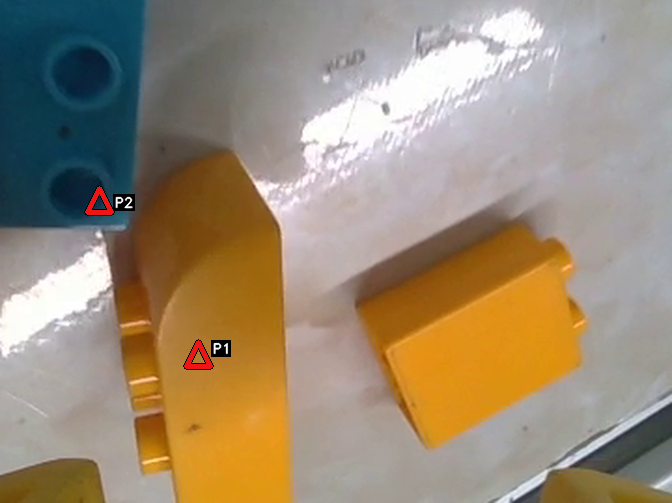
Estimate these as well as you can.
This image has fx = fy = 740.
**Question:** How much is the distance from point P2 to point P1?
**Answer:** Approx. 2.6 cm

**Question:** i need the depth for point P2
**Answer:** Approx. 10.0 cm

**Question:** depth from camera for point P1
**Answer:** Approx. 10.6 cm

